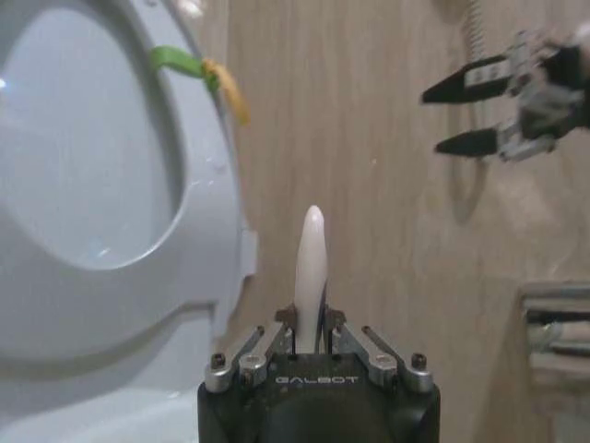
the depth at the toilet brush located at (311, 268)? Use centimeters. 19.6 centimeters from the camera.
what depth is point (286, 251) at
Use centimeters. 81.1 centimeters or so.
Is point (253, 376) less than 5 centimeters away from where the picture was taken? no
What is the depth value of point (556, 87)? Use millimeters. Maybe 226 millimeters.
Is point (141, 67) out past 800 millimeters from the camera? no
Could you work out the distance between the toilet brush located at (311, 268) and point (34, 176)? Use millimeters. It's about 334 millimeters.
